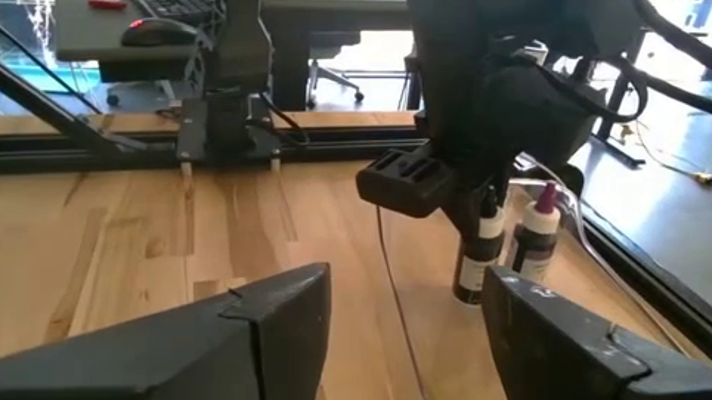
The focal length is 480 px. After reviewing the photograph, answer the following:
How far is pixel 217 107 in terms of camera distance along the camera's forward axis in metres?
0.577

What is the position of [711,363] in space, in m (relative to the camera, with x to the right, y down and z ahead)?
(0.292, 0.135, 0.382)

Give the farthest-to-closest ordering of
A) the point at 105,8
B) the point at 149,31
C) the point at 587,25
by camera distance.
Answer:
the point at 105,8 → the point at 149,31 → the point at 587,25

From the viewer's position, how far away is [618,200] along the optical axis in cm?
243.0

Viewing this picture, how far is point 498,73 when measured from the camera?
0.279 meters

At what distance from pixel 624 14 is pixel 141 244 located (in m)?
0.426

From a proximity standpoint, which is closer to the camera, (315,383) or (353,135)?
(315,383)

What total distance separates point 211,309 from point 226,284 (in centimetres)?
36.6

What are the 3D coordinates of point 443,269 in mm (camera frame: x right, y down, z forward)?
(86, 68, 465)

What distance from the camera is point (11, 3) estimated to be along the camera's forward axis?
9.637ft

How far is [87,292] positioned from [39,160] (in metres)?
0.242

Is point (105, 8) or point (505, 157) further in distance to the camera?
point (105, 8)

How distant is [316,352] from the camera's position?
9.0cm

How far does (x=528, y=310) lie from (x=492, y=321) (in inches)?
0.70

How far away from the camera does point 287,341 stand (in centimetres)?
7.4

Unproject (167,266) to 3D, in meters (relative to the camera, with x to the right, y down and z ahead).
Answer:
(-0.169, 0.060, 0.433)

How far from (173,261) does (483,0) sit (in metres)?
0.343

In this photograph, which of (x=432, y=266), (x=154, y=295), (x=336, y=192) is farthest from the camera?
(x=336, y=192)

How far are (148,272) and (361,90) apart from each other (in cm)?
307.6

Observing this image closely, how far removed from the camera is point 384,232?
0.510 metres

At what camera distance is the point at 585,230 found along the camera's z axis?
0.535m

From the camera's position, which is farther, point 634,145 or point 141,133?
point 634,145

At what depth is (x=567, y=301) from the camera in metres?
0.084
